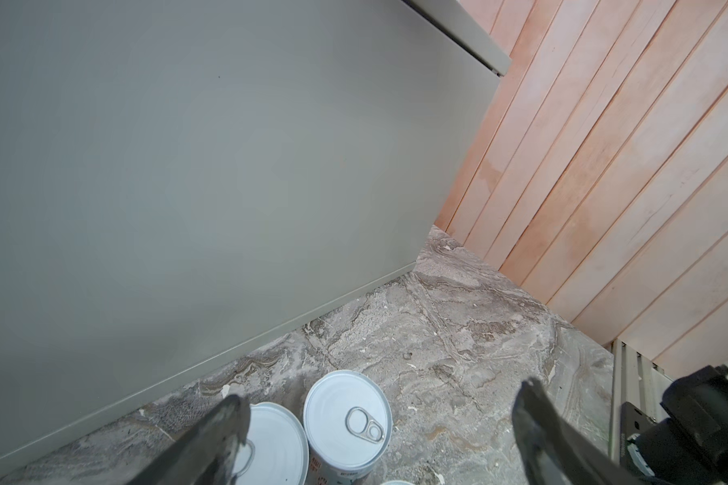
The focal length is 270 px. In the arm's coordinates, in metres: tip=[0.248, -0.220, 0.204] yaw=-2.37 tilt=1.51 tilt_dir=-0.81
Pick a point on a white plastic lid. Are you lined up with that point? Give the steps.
White plastic lid: pixel (348, 420)
Where the gripper would land if lowered straight down: below the image
Error right in the image ≈ 0.019 m
Error up in the image ≈ 0.071 m
Image right, in the arm's axes = (cos(yaw), sin(yaw)) = (cos(-2.37), sin(-2.37)) = (-0.717, -0.697)
Image up, in the arm's axes = (-sin(yaw), cos(yaw)) = (0.697, -0.717)
Move = error right × image right + error up × image up = 0.019 × (-0.717, -0.697) + 0.071 × (0.697, -0.717) = (0.036, -0.064) m
New position = tip + move = (0.248, -0.220) + (0.036, -0.064) = (0.284, -0.284) m
Distance to move = √(0.036² + (-0.064)²) = 0.073 m
Lined up (within 0.02 m)? 0.073 ≥ 0.02, so no
